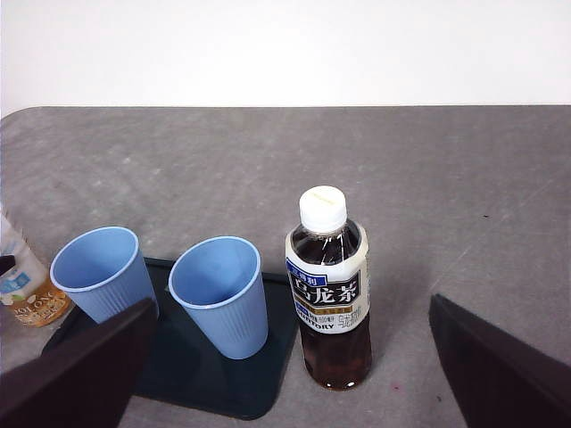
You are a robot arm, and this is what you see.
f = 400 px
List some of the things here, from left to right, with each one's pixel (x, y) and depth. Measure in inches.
- bottle with orange label: [27, 290]; 17.2 in
- blue plastic cup: [103, 270]; 17.0 in
- black tray: [183, 368]; 16.1 in
- blue plastic cup: [218, 281]; 16.2 in
- dark tea bottle: [326, 260]; 10.6 in

